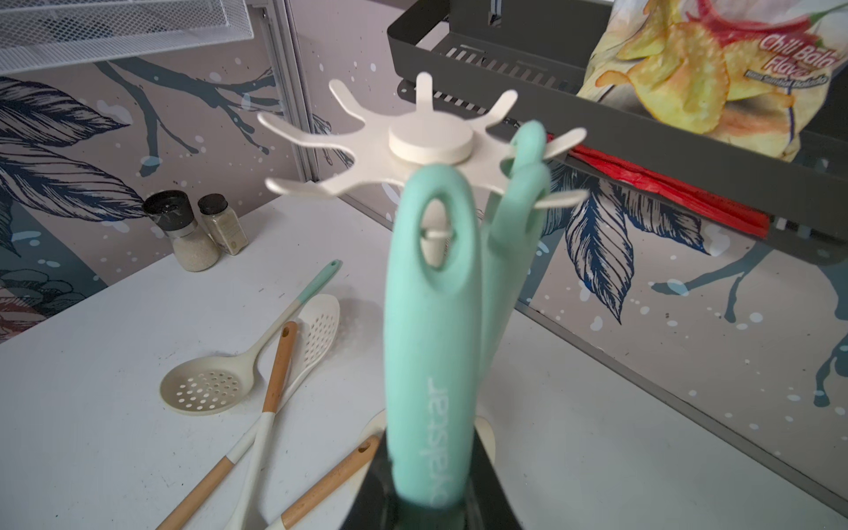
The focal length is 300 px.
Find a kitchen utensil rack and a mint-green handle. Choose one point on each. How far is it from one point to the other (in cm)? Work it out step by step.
Kitchen utensil rack: at (528, 54), depth ≈ 33.6 cm
Mint-green handle: at (334, 266), depth ≈ 58.0 cm
Difference in the image plane ≈ 37.1 cm
Depth difference = 58.0 − 33.6 = 24.4 cm
Distance = √(difference in the image plane² + depth difference²) = √(37.1² + 24.4²) = 44.4 cm
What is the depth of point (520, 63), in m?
0.333
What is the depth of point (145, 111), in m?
0.501
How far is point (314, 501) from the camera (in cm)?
33.8
